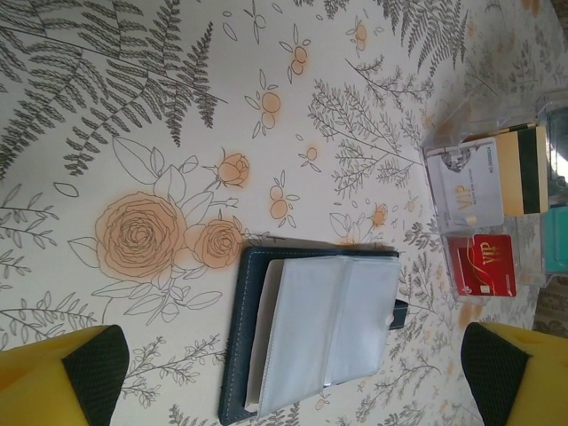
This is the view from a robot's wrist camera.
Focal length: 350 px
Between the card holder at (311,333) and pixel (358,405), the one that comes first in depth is the card holder at (311,333).
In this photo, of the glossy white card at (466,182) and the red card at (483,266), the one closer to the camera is the glossy white card.
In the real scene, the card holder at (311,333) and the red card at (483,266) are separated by 0.231 m, point to point.
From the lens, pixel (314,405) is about 0.252 m away.
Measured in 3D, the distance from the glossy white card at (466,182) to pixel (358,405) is 0.216 m.
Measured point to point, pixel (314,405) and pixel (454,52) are 0.332 m apart.
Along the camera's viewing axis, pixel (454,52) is 0.324 m out.
